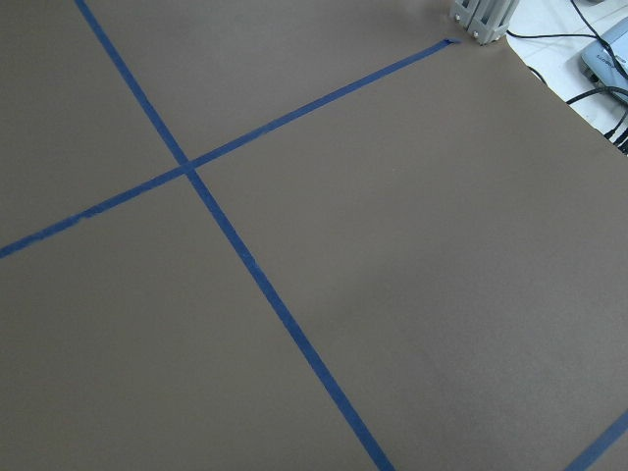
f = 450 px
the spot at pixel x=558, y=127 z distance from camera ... 49.3 centimetres
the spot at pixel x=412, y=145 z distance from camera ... 46.6 centimetres
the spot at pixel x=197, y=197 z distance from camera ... 42.0 centimetres
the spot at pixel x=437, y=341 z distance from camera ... 37.7 centimetres
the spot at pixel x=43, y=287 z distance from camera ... 37.1 centimetres
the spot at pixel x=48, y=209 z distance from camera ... 40.2 centimetres
